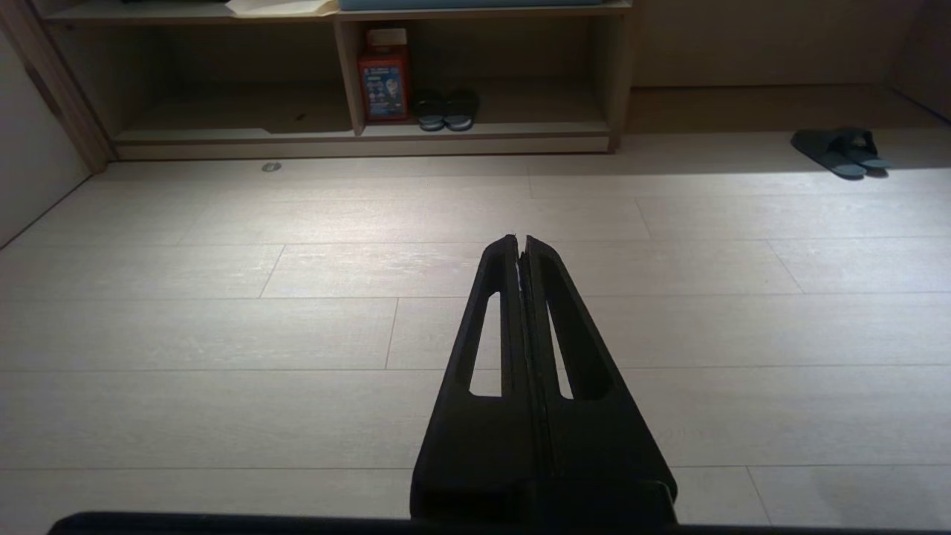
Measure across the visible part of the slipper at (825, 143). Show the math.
Physical size ≈ 21.9 cm
Edges: (802, 130), (865, 168)
Size in pixels = √((865 - 802)² + (168 - 130)²) = 74 px
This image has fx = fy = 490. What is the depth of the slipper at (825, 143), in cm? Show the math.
Distance = focal length · physical size / size in pixels = 490 · 21.9 / 74 = 145.0 cm
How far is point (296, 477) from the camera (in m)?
0.77
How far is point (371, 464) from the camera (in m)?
0.79
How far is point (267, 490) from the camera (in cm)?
75.7
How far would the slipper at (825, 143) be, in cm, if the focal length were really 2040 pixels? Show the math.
Distance = focal length · physical size / size in pixels = 2040 · 21.9 / 74 = 603.7 cm
